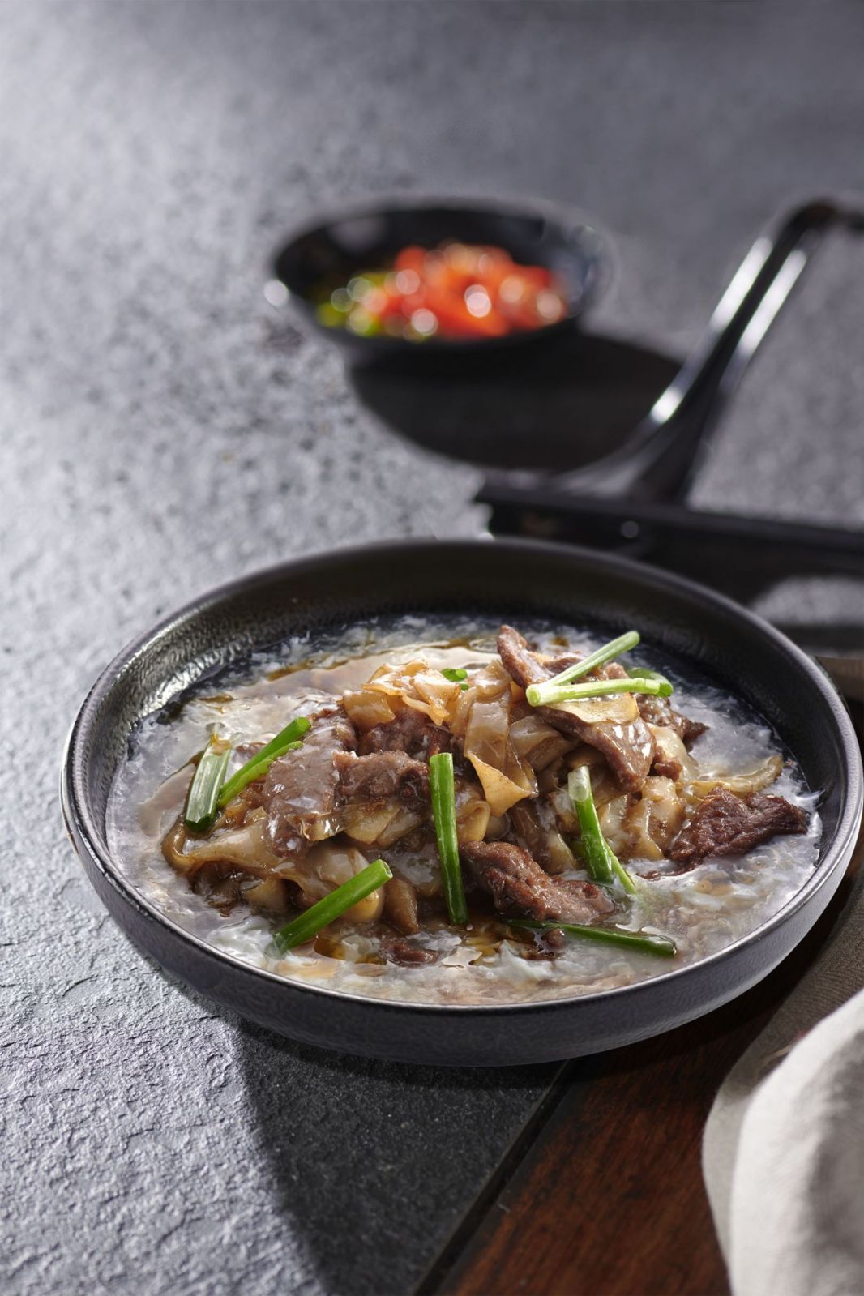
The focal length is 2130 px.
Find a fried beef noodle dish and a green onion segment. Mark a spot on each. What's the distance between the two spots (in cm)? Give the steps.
Fried beef noodle dish: pixel (461, 815), depth ≈ 56.1 cm
Green onion segment: pixel (447, 835), depth ≈ 55.5 cm
Offset in the image plane ≈ 0.6 cm
Depth offset = 56.1 − 55.5 = 0.6 cm
Total distance = √(offset in the image plane² + depth offset²) = √(0.6² + 0.6²) = 0.8 cm
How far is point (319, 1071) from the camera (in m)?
0.562
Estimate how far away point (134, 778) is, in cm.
58.9
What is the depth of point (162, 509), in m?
0.795
